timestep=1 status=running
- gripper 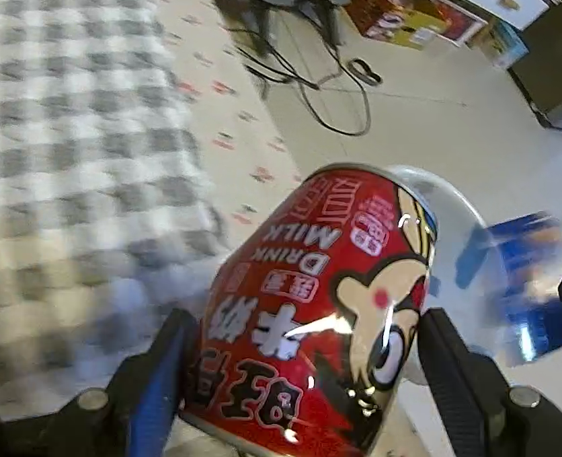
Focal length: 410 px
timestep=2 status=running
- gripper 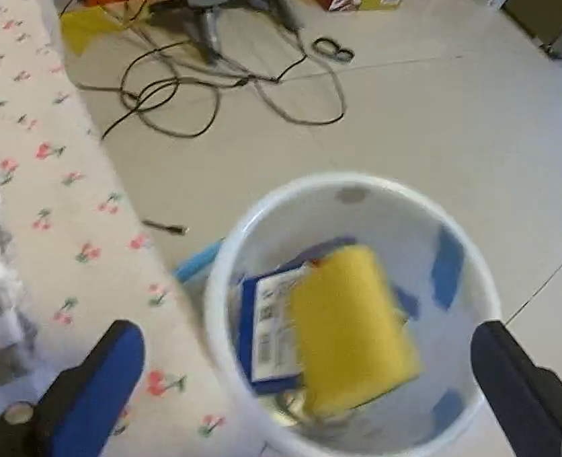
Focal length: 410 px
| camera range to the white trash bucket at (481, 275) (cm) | 25.2 |
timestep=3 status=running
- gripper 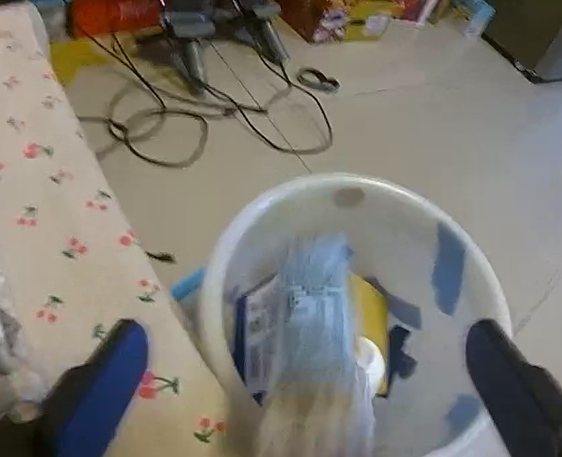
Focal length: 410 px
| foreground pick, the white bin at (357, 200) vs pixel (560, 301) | white bin at (357, 200) |
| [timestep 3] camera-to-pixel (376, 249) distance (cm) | 30.7 |
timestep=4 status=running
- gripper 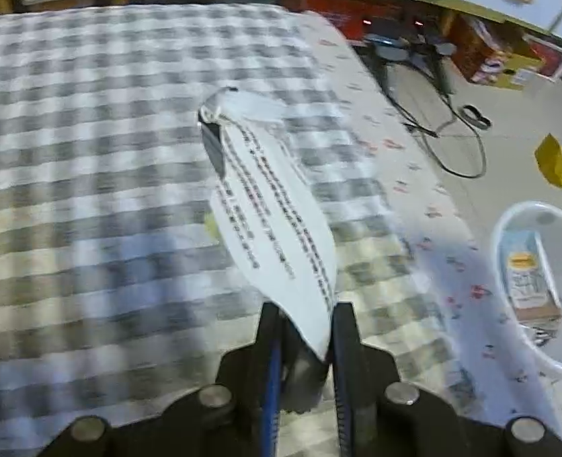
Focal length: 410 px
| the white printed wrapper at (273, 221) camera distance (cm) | 9.9 |
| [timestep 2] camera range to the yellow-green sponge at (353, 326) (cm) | 21.6 |
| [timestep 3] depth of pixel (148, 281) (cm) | 18.3 |
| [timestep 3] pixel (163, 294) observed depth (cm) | 18.3 |
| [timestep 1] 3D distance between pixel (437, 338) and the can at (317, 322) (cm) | 3.1 |
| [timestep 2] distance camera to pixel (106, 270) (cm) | 19.4 |
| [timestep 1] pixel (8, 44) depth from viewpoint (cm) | 20.5 |
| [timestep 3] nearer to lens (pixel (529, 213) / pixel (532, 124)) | pixel (529, 213) |
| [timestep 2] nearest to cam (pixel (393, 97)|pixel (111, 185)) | pixel (111, 185) |
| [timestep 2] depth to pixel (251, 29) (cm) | 79.7 |
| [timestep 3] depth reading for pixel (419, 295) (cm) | 30.4 |
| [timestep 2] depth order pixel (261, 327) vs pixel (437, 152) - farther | pixel (437, 152) |
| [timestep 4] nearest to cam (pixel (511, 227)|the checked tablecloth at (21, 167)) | checked tablecloth at (21, 167) |
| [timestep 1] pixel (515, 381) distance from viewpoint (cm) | 74.2 |
